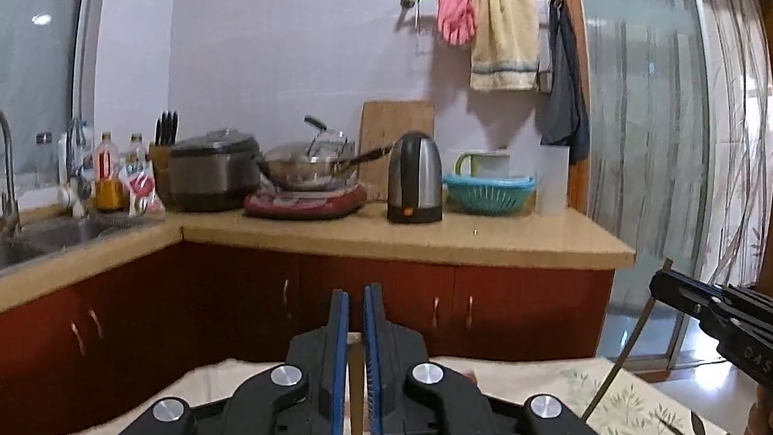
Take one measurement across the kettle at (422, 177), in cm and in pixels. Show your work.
Physical span ≈ 13.9 cm
Edge pixels: (388, 177), (442, 177)
Span in pixels = 442 − 388 = 54 px
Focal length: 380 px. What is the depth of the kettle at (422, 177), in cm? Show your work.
Depth = focal length × physical span ÷ span in pixels = 380 × 13.9 ÷ 54 = 97.8 cm
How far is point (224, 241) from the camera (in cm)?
92.7
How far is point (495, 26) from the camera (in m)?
1.082
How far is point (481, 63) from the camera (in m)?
1.150
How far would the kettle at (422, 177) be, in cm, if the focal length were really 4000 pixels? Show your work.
Depth = focal length × physical span ÷ span in pixels = 4000 × 13.9 ÷ 54 = 1029.6 cm
